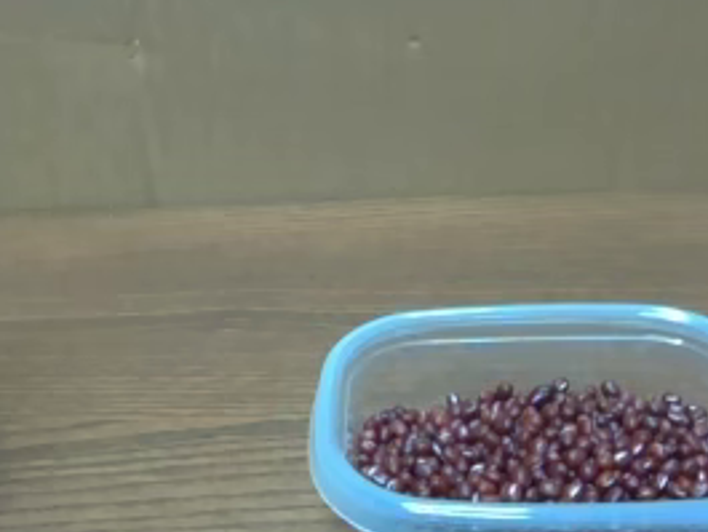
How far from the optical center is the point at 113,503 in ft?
1.192

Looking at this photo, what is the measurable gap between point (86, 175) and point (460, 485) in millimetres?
430

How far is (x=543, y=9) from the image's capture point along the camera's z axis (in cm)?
56.5

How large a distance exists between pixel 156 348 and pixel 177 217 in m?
0.172

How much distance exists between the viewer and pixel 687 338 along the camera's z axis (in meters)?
0.336

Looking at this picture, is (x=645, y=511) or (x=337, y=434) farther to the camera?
(x=337, y=434)

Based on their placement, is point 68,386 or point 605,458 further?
point 68,386

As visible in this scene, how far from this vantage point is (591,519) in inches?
9.74

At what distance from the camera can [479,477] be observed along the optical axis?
305mm

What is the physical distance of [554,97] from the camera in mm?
593

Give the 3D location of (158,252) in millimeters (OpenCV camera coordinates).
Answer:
(-130, -9, 571)

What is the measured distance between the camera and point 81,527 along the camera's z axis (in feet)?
1.154

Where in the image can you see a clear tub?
(565, 469)

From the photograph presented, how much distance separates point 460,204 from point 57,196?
0.299 metres

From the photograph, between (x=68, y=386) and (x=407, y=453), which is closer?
(x=407, y=453)

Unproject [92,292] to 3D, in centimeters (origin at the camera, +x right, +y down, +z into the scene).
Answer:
(-16.2, 1.6, 52.7)

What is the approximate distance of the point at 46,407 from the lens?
425 millimetres

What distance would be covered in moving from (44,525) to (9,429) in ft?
0.244
